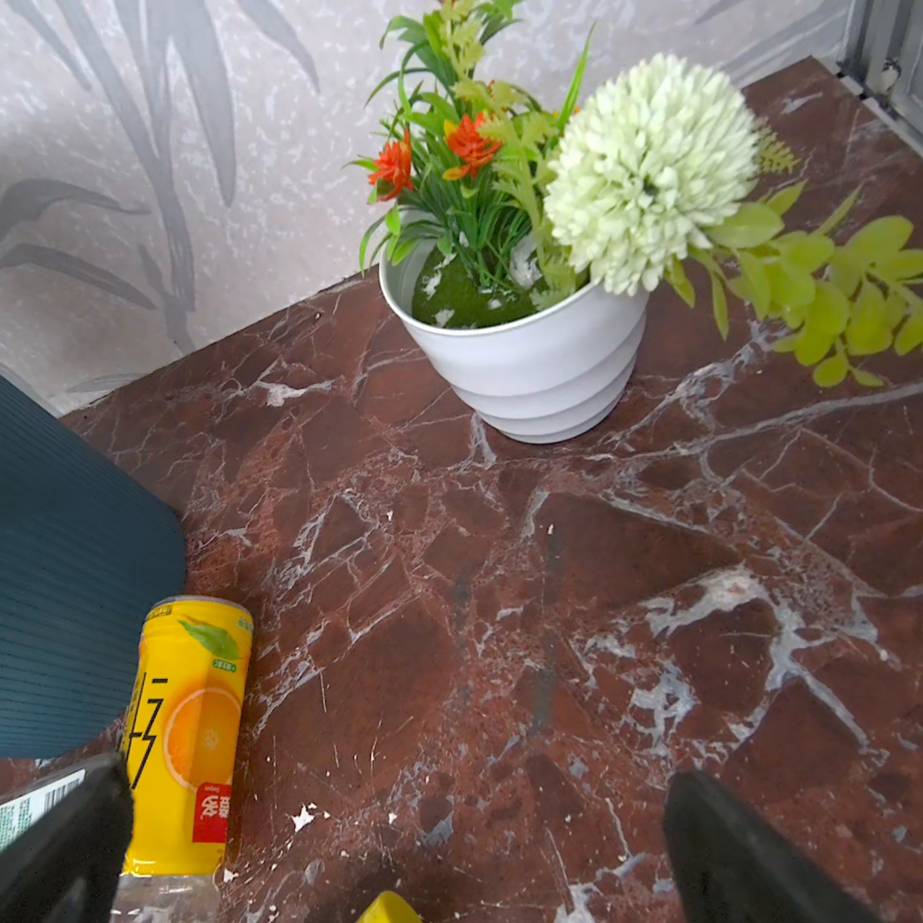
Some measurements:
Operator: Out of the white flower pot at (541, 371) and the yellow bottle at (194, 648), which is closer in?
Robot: The white flower pot
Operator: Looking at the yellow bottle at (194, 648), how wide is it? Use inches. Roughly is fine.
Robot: ~2 in
